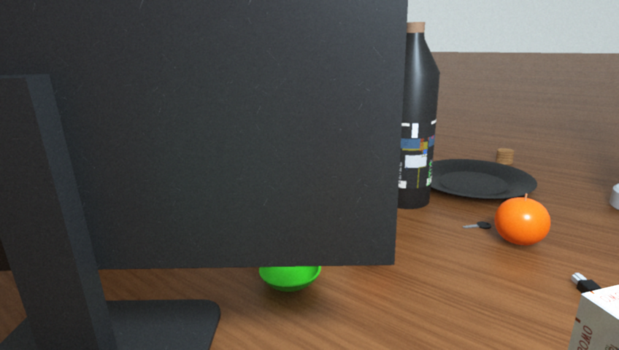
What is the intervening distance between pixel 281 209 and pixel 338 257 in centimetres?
6.7

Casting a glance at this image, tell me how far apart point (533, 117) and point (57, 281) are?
1436 mm

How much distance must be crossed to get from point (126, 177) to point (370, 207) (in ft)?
0.658

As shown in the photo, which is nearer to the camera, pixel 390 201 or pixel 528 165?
pixel 390 201

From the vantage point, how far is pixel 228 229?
1.104ft

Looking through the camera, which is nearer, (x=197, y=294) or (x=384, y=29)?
(x=384, y=29)

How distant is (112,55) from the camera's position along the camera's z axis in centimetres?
28.9

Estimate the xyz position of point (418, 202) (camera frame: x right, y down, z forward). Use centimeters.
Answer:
(19.3, 4.8, 70.1)

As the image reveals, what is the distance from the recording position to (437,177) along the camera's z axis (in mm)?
830

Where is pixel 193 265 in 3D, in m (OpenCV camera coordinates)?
(-0.102, 0.080, 0.350)

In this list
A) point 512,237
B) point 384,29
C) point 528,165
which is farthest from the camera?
point 528,165

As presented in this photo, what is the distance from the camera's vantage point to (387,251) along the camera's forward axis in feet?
1.119

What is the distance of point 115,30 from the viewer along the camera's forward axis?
28.3 centimetres

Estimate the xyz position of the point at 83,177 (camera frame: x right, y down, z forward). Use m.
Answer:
(-0.184, 0.002, 0.323)

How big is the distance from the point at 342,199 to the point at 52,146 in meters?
0.224

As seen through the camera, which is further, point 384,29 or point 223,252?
point 223,252

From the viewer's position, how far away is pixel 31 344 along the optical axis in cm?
40.7

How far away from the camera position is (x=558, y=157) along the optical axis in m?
0.944

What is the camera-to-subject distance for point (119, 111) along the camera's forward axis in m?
0.303

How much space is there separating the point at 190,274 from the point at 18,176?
0.915 ft

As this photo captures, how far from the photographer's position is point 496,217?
1.911ft

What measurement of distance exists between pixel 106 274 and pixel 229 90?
0.381 meters

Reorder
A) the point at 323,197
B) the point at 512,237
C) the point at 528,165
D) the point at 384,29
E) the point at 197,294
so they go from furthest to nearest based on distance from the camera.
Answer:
the point at 528,165 > the point at 512,237 > the point at 197,294 > the point at 323,197 > the point at 384,29
